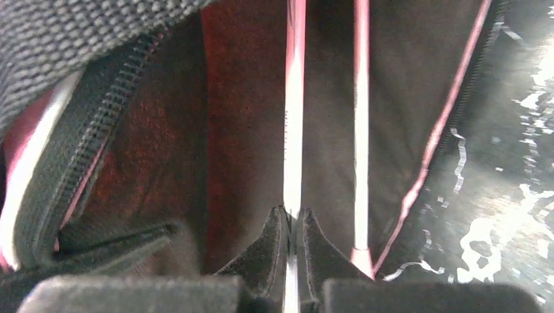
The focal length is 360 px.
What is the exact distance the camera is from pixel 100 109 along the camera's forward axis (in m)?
0.093

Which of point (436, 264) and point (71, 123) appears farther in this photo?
point (436, 264)

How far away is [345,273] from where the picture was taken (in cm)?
7.9

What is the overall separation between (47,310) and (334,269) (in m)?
0.062

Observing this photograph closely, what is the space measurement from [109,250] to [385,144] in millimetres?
181

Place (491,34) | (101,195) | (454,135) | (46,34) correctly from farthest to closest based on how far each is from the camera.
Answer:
(454,135), (491,34), (101,195), (46,34)

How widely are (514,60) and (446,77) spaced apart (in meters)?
0.038

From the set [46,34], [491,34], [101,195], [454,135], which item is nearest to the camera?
[46,34]

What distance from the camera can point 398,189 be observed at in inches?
9.88

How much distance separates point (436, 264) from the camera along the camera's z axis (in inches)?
9.90

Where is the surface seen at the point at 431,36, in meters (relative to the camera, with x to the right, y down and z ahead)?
(0.097, -0.075, 0.219)

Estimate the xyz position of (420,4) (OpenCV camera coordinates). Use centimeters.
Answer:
(8.8, -9.3, 21.5)

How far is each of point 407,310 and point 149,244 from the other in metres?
0.118

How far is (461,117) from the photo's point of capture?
0.747ft

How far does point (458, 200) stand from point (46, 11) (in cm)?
24.2

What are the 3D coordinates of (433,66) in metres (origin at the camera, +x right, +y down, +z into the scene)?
(0.101, -0.058, 0.223)

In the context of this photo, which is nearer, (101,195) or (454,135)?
(101,195)

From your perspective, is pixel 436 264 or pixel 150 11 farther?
pixel 436 264

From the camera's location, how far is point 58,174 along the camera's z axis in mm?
94

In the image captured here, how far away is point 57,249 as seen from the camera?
0.108 metres

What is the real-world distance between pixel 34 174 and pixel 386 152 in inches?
7.98

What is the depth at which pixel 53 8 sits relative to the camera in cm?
7.7

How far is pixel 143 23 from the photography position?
0.256ft
